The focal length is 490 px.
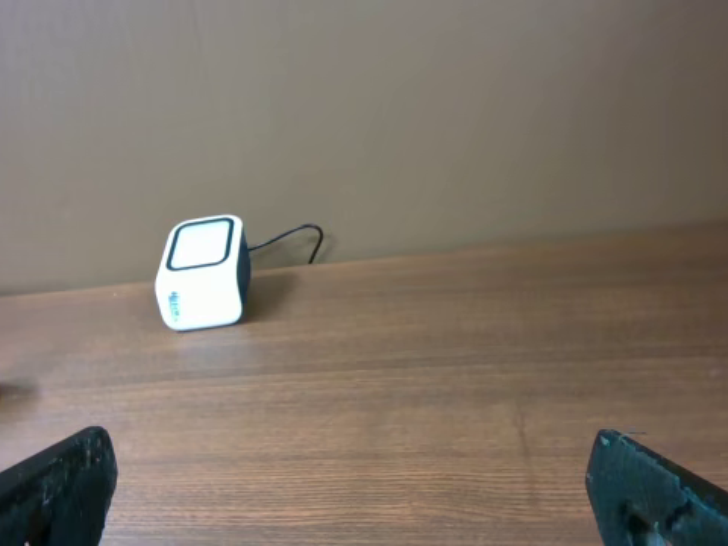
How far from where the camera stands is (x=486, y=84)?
0.55 meters

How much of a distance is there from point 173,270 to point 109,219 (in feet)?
0.67

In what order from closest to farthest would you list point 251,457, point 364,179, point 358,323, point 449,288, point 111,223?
point 251,457, point 358,323, point 449,288, point 364,179, point 111,223

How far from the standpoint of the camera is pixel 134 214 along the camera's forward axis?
64.8 centimetres

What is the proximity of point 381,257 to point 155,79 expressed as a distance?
34.9 cm

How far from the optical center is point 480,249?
24.36 inches

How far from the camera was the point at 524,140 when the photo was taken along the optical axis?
0.57m

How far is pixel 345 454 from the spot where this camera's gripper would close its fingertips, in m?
0.26

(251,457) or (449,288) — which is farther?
(449,288)

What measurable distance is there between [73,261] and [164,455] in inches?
17.48

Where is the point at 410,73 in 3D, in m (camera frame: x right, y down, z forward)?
(0.051, -0.224, 0.551)

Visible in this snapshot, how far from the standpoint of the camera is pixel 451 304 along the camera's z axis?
50.8 centimetres

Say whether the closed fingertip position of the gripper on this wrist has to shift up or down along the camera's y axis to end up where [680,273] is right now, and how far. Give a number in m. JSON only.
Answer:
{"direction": "up", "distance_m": 0.034}

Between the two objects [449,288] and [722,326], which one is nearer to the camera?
[722,326]

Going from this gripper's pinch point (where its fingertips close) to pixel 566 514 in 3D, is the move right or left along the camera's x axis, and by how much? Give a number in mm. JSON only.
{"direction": "right", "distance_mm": 117}

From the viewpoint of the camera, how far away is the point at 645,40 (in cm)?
52.1

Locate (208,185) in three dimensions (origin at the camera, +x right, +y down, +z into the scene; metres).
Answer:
(-0.199, -0.112, 0.624)

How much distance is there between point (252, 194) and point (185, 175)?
3.48 inches

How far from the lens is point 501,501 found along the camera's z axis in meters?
0.29

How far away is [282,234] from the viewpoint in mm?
647

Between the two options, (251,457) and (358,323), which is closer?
(251,457)

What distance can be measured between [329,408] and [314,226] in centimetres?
30.4

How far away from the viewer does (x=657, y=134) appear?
0.56 m

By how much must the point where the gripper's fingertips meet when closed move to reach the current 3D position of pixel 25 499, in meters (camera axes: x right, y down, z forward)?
(-0.046, -0.002, -0.026)

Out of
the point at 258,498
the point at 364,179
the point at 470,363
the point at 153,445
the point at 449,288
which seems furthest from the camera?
the point at 364,179

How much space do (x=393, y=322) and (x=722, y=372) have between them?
268mm

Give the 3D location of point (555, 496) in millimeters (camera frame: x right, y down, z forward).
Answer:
(113, 132, 291)
